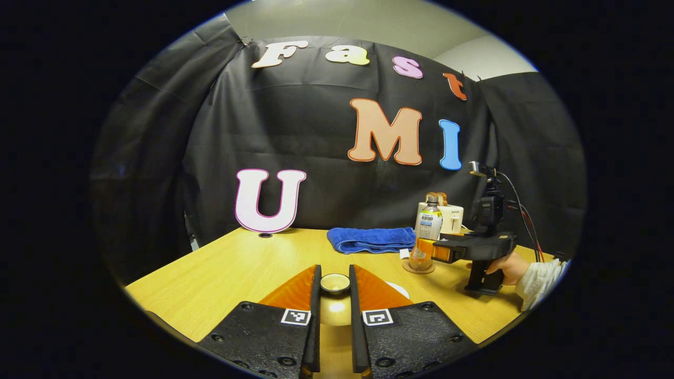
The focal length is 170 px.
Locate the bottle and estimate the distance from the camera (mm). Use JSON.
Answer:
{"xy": [429, 226], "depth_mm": 309}

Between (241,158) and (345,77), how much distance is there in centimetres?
63.2

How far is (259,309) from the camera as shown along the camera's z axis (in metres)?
0.064

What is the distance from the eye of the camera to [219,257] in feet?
1.009

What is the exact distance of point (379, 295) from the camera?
96 mm

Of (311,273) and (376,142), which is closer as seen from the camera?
(311,273)

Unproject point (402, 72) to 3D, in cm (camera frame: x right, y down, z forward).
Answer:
(34.9, -70.3, 61.5)

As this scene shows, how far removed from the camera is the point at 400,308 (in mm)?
68

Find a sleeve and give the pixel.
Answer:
(540, 281)

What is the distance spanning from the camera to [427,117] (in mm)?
639

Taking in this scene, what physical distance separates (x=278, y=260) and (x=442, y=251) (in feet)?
1.155

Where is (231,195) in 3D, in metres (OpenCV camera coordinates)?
(-0.424, 0.018, 0.593)

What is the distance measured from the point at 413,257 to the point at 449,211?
0.788 ft

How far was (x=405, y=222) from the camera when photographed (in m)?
0.670

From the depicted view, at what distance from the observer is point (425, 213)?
0.320 metres

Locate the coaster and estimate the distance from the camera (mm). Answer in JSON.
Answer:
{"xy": [418, 271], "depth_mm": 309}

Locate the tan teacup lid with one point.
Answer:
(335,283)

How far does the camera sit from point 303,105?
622mm

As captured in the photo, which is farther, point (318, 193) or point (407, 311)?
point (318, 193)

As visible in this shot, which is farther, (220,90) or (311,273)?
(220,90)

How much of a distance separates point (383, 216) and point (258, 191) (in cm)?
51.6
